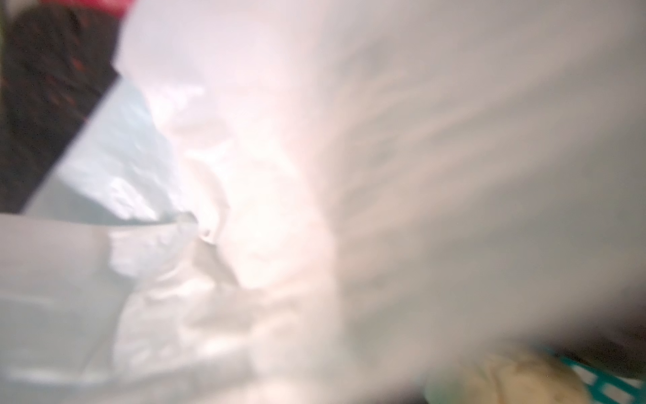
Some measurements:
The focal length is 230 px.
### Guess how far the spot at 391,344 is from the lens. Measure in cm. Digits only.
7.5

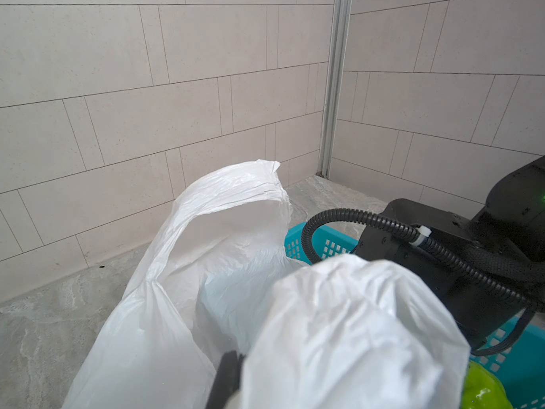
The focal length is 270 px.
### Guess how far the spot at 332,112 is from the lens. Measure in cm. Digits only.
92.4

